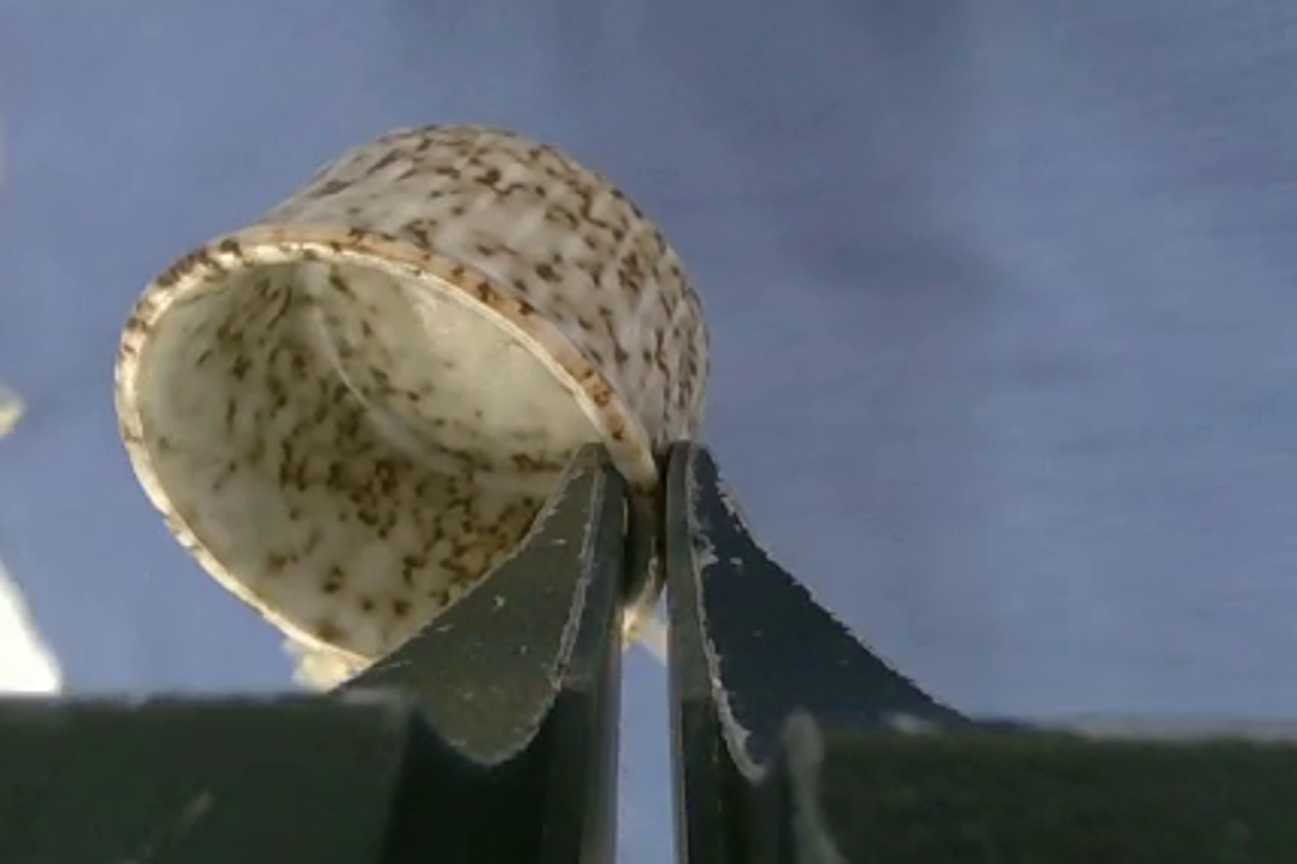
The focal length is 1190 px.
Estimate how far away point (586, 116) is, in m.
0.273
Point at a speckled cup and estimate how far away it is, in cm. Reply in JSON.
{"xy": [365, 380], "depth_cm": 18.0}
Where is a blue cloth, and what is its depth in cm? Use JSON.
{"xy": [1168, 247], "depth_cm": 23.7}
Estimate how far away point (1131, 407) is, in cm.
25.5
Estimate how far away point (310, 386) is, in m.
0.175
